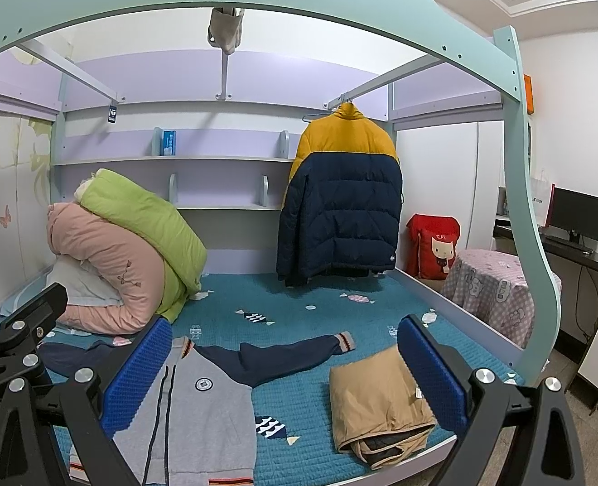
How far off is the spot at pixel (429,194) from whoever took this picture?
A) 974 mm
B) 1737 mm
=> B)
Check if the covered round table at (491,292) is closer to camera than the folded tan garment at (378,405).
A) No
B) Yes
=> A)
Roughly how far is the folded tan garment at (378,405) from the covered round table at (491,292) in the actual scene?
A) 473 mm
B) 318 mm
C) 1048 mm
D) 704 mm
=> D)
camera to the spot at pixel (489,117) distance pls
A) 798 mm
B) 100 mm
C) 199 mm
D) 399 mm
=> A)
